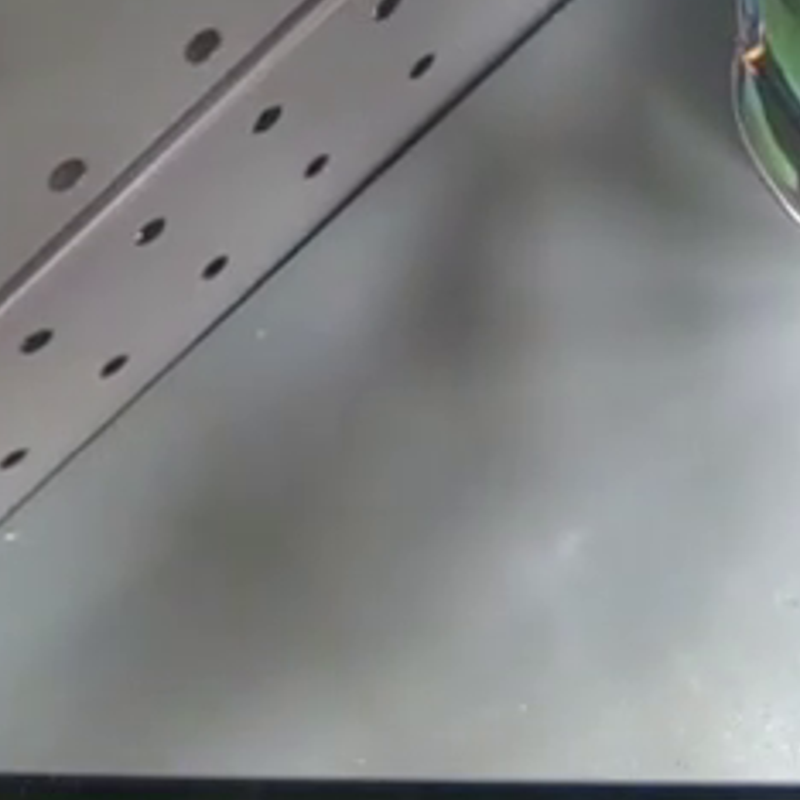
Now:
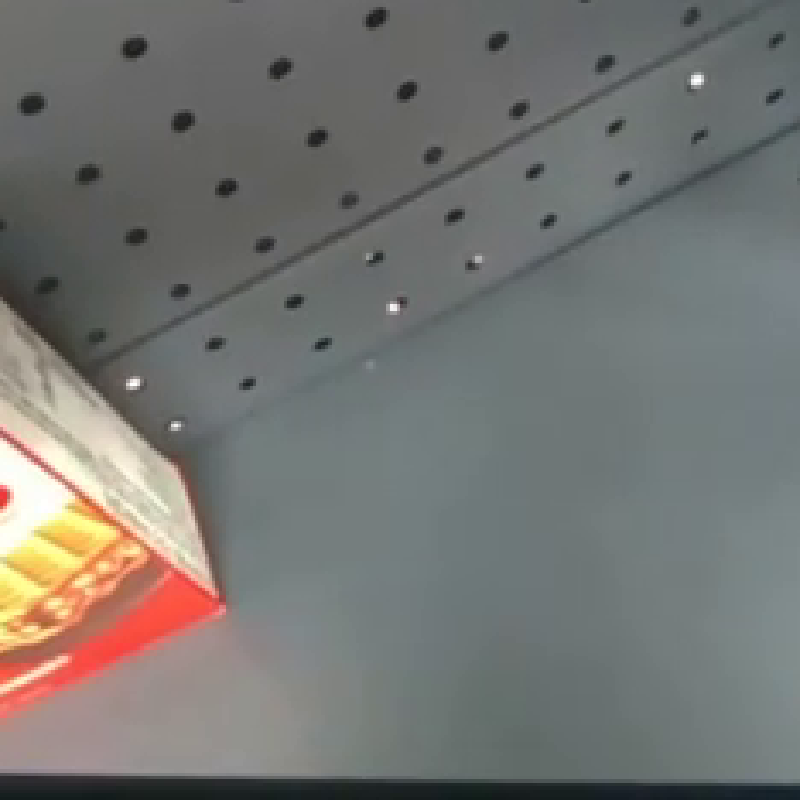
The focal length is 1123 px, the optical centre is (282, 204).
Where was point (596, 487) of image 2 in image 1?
[374, 710]
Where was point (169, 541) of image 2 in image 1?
out of view
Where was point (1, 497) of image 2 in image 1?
out of view
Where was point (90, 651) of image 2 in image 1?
out of view
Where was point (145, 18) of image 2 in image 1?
out of view
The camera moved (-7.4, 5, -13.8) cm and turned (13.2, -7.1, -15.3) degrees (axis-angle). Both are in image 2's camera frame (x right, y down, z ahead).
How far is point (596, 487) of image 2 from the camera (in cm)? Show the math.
Match in image 1: (374, 710)
Lens distortion: small
Without the rotation = (374, 710) rotated by (-13.2, 7.1, 15.3) degrees = (341, 1098)
Disparity in y = 1098 − 487 = 611 px
Pixels from centre = 1098 − 204 = 894 px
Depth = (focal length × move down − pixels from centre × move ahead) ÷ disparity = (1123 × 5 − 894 × (-13.8)) ÷ 611 = (5615 − (-12337.2)) ÷ 611 = 17952.2 ÷ 611 = 29.4 cm
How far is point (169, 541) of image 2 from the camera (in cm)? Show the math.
Match in image 1: out of view, so can't triangulate
Depth ≈ 28.2 cm
